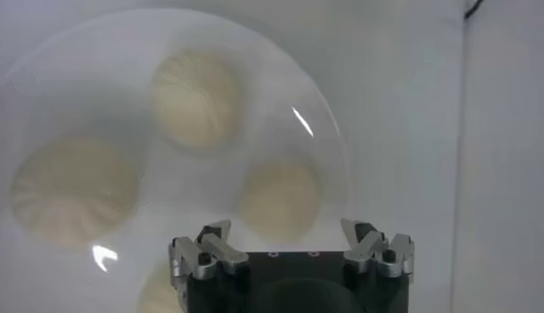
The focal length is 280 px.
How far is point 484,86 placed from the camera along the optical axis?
0.371 meters

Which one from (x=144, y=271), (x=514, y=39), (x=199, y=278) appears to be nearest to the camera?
(x=199, y=278)

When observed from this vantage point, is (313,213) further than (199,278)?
Yes

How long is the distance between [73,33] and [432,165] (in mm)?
410

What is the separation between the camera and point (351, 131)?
327 millimetres

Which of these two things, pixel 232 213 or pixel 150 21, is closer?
pixel 150 21

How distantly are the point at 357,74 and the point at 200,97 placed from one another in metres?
0.187

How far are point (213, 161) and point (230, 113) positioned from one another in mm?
49

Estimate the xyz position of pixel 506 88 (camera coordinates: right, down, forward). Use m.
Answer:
(0.292, -0.091, 0.348)

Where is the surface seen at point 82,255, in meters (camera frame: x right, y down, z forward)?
(-0.158, 0.077, 0.228)

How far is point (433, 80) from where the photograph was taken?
374 millimetres

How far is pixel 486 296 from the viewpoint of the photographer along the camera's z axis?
1.116 ft

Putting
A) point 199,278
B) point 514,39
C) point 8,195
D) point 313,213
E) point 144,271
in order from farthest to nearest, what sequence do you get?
point 514,39
point 313,213
point 144,271
point 8,195
point 199,278

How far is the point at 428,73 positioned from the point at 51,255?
17.86 inches

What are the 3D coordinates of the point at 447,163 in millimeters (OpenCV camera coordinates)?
(237, 3, 379)

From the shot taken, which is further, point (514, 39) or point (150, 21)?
point (514, 39)

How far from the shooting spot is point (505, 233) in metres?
0.329

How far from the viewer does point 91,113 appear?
9.00 inches

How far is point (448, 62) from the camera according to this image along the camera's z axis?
383mm

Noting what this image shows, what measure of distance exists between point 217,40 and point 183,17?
0.107 ft

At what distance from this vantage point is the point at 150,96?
0.246m

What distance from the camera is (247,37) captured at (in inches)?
10.08

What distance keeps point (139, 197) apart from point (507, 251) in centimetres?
40.7
